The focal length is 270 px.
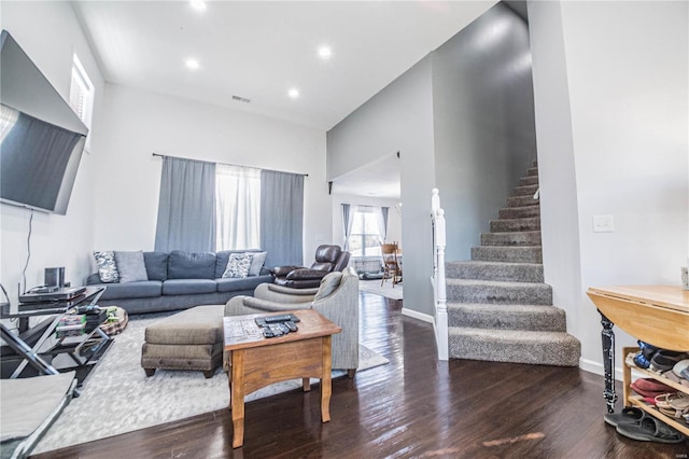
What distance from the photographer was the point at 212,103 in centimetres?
513

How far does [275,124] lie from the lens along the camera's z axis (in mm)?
5785

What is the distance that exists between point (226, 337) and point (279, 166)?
4841mm

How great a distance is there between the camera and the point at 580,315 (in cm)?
230

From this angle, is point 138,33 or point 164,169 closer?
point 138,33

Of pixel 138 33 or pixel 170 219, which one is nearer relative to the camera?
pixel 138 33

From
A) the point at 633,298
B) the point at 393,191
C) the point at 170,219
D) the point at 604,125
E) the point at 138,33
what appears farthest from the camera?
the point at 393,191

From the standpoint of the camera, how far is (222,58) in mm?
3773

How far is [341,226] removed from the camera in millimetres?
8328

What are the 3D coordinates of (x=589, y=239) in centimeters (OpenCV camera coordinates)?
(202, 8, 223)

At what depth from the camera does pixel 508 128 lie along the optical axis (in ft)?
14.3

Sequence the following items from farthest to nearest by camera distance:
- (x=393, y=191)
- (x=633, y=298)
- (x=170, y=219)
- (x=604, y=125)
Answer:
(x=393, y=191), (x=170, y=219), (x=604, y=125), (x=633, y=298)

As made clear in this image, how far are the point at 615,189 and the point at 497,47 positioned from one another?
361 centimetres

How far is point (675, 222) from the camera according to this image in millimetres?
1976

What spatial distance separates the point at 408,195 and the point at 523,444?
3.10m

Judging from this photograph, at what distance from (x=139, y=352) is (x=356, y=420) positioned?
224 centimetres

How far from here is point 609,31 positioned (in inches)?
86.5

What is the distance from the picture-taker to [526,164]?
15.0 feet

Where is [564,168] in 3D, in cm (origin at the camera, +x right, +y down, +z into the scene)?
(198, -55, 243)

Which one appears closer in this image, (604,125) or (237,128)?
(604,125)

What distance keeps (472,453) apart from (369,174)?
16.4 ft

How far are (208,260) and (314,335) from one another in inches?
148

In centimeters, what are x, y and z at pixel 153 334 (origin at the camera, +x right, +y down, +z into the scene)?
(-146, 80, 207)
